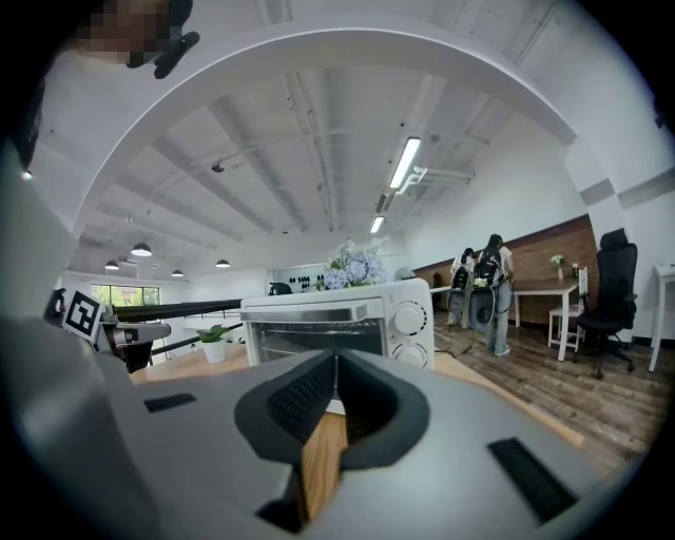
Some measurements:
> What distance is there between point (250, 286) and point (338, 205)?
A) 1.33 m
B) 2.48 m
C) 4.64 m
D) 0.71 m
C
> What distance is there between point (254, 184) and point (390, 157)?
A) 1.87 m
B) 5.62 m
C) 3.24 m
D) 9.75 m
C
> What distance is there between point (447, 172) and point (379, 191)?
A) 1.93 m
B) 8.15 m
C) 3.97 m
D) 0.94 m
A
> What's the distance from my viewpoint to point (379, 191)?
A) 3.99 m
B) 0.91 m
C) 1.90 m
A
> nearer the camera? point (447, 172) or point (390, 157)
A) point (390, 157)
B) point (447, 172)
B
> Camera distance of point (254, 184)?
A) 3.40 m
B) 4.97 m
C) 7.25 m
A
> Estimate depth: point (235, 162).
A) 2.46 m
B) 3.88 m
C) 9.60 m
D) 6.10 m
A
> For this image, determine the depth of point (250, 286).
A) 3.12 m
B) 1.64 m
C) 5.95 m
C
